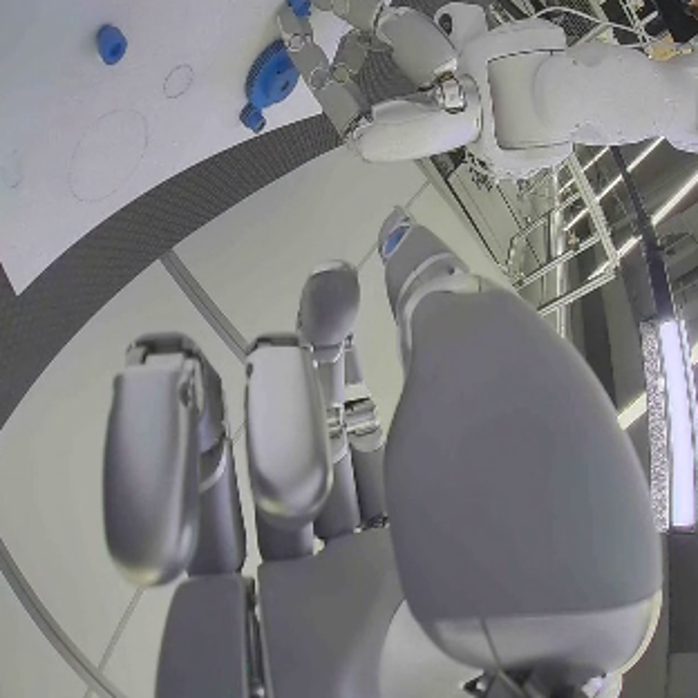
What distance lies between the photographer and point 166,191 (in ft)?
0.85

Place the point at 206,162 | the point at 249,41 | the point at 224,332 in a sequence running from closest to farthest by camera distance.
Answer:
1. the point at 249,41
2. the point at 206,162
3. the point at 224,332

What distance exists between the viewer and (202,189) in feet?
1.04

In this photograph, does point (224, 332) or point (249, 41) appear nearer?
point (249, 41)

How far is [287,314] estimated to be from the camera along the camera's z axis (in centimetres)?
119.6

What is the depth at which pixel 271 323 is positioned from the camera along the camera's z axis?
3.860 feet

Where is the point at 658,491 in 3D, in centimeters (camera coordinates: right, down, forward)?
(55.1, 21.9, 32.9)

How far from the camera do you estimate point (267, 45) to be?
0.689 feet

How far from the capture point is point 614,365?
1680mm

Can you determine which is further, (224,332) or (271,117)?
(224,332)

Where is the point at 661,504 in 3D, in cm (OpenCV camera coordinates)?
(54.4, 23.5, 31.6)

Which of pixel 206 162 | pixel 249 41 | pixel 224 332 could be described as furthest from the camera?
pixel 224 332

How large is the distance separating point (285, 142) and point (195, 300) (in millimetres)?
859

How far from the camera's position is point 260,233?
1.20 metres

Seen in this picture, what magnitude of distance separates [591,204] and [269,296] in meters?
1.37

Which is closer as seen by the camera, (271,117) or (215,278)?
(271,117)

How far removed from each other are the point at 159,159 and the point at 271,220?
3.476ft

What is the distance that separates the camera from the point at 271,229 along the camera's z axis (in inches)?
48.00

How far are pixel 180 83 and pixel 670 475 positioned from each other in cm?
80.3

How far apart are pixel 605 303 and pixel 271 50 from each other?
2.80 metres

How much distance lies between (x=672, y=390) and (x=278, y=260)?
1.30m

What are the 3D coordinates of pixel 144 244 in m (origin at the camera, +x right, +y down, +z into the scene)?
(-0.226, -0.087, 0.288)

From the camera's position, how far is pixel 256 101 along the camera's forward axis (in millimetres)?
242
